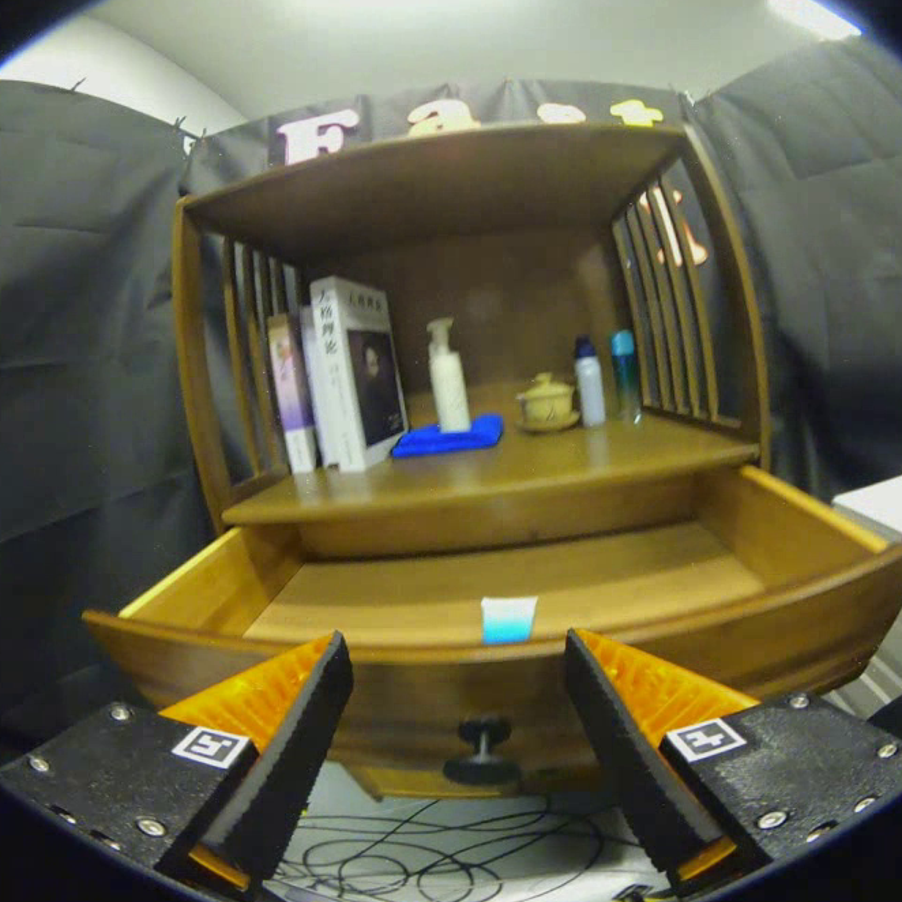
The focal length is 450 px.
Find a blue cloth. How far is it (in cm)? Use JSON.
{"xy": [421, 443], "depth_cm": 57.6}
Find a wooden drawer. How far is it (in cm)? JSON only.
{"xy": [725, 570], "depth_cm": 35.0}
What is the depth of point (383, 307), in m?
0.626
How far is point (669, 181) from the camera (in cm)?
38.7
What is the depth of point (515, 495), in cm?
37.2
